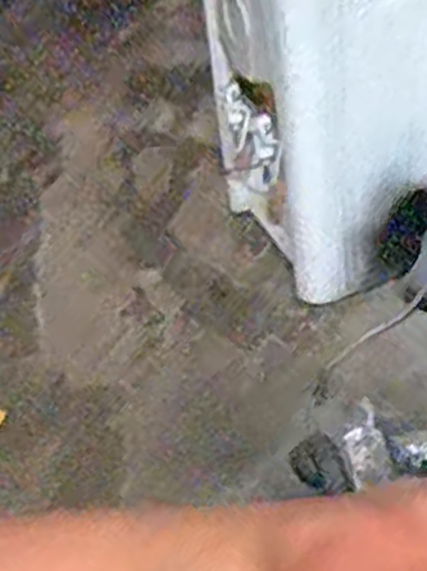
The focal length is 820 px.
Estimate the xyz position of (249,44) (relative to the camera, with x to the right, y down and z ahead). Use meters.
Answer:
(0.047, -0.305, 1.065)

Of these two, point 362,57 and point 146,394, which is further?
point 146,394

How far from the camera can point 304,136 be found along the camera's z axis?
1.038 meters

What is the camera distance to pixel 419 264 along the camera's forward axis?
3.575ft

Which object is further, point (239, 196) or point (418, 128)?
point (239, 196)

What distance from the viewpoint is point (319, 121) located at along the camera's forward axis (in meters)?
1.022

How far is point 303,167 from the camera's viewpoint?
3.503ft

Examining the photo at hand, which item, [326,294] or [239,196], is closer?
[326,294]

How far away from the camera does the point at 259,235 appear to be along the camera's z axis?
129.8cm

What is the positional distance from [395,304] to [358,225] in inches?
4.72

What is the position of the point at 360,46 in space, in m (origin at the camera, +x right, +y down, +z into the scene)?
(0.171, -0.273, 0.955)

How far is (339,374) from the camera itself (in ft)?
3.658

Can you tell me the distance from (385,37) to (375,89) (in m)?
0.061

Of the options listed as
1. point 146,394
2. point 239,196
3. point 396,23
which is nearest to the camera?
point 396,23

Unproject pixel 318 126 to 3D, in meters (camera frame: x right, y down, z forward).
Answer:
(0.132, -0.196, 1.026)

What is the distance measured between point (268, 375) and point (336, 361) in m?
0.096

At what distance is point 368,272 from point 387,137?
189 millimetres

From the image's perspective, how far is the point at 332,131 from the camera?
1027mm

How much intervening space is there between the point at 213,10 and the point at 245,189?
0.267 metres

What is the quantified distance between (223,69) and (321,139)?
0.210 metres

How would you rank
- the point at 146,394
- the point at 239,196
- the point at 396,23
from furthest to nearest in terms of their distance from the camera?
the point at 239,196 → the point at 146,394 → the point at 396,23

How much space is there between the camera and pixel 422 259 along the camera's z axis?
1.090 m

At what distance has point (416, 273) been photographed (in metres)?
1.095
